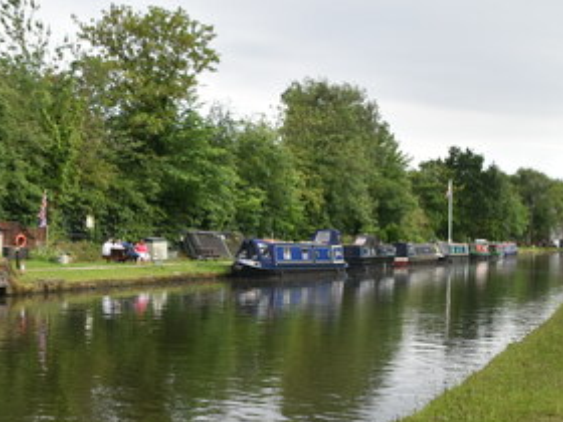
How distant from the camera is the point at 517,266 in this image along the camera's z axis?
77.9 metres

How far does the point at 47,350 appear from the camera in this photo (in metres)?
17.8

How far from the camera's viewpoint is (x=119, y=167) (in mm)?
48845

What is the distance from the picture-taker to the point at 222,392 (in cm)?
1359

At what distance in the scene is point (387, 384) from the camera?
14.6m

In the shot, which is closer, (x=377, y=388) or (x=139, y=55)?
(x=377, y=388)

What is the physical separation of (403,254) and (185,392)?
5915 centimetres

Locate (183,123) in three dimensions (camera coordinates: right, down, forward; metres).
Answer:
(-5.82, -5.16, 51.68)

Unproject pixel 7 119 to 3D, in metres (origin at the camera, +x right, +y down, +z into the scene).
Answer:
(-12.73, -4.22, 40.06)

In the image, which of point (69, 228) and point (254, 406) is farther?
point (69, 228)

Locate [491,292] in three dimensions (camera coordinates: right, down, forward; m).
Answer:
(9.66, 3.78, 40.11)

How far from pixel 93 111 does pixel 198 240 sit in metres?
9.34

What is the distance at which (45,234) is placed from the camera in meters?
40.6

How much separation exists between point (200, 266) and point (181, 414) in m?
32.9

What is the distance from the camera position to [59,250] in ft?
133

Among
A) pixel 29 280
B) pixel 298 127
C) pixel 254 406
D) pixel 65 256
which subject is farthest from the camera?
pixel 298 127

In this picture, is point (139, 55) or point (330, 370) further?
point (139, 55)

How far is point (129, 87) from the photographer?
5004 centimetres

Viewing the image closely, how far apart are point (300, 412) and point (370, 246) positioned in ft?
170

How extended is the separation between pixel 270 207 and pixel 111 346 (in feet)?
140

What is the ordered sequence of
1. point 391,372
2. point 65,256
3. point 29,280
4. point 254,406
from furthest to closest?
point 65,256 → point 29,280 → point 391,372 → point 254,406

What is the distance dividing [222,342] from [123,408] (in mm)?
7519

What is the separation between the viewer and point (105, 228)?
46047 mm
